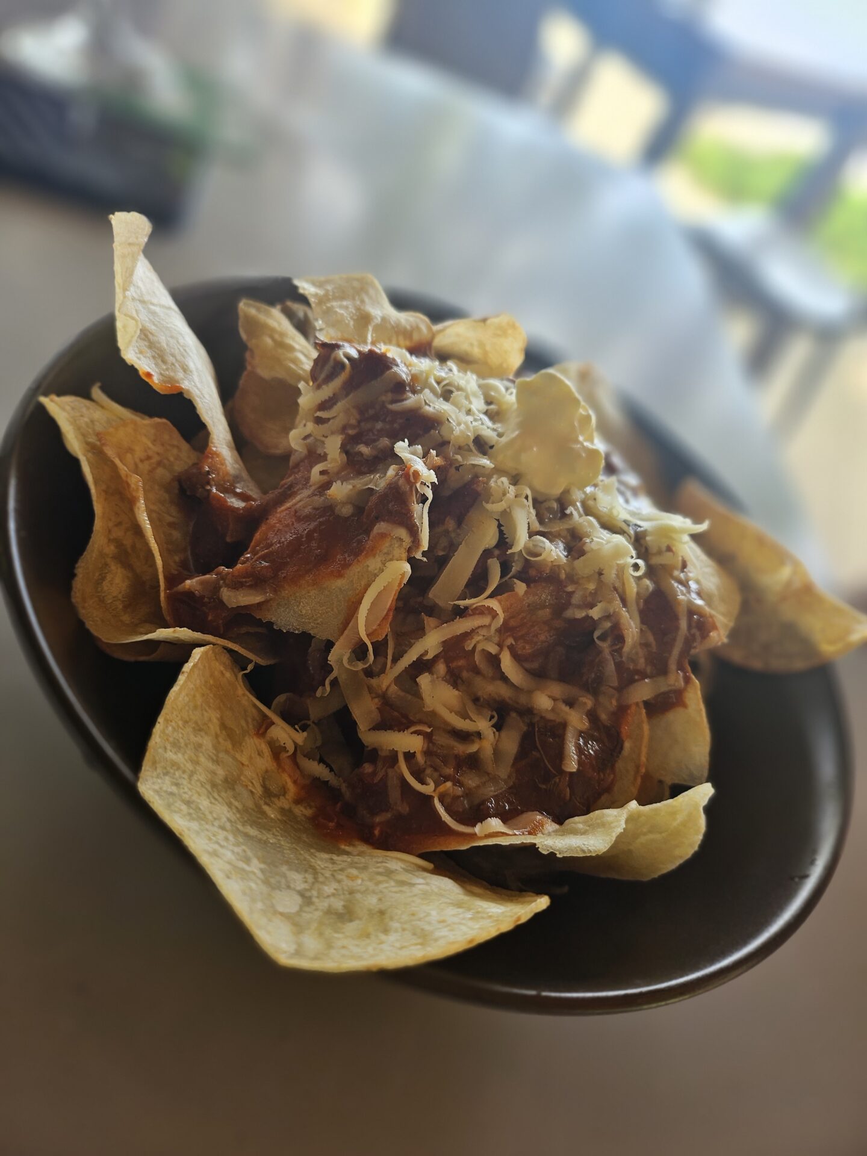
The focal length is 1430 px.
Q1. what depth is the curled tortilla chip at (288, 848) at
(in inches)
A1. 12.6 inches

